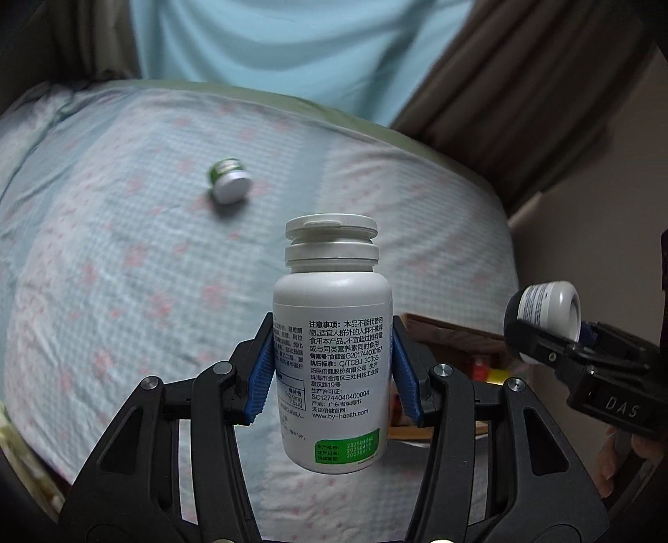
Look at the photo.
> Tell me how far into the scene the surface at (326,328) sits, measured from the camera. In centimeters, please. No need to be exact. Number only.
8
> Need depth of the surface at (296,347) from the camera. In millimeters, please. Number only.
83
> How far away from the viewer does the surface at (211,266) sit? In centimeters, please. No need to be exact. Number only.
38
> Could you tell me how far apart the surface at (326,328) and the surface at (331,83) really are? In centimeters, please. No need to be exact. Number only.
95
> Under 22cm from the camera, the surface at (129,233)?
no
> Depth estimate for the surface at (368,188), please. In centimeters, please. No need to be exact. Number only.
55
